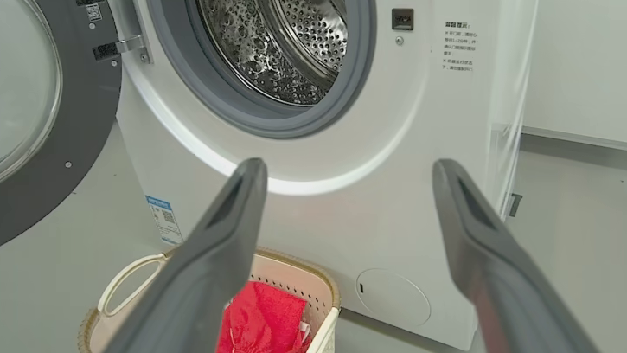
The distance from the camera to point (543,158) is 103.3 centimetres.
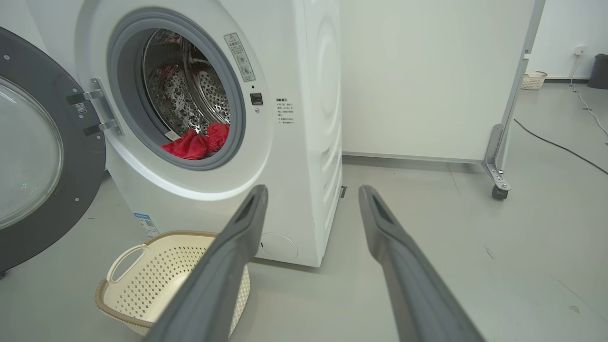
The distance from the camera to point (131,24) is 41.7 centimetres.
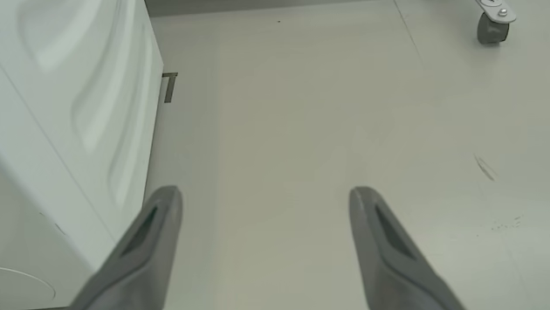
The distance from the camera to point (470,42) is 79.9 centimetres.
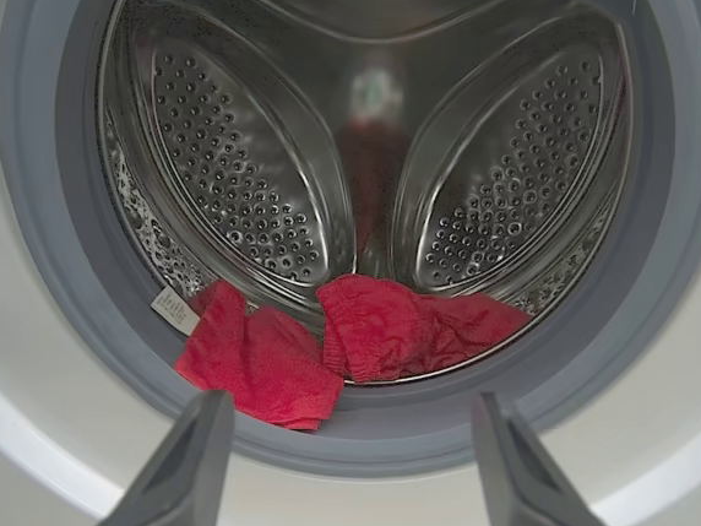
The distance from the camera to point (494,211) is 63.1 centimetres.
